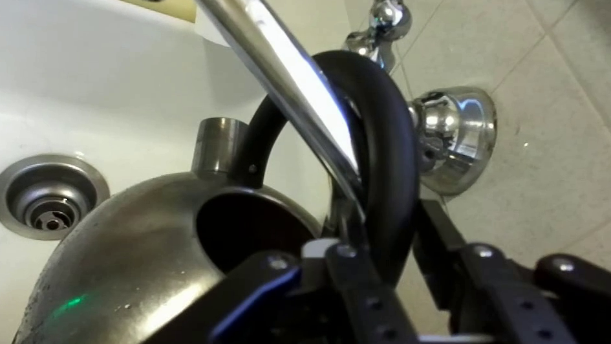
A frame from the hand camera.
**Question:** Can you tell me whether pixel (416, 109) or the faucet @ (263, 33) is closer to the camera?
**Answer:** The faucet @ (263, 33)

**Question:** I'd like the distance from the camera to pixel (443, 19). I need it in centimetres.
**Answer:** 35.4 centimetres

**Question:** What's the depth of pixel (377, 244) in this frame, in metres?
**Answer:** 0.159 metres

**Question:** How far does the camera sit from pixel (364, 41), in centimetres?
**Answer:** 24.4 centimetres

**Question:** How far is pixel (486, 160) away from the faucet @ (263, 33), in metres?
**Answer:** 0.165 metres

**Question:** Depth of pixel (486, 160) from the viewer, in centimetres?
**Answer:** 27.9 centimetres

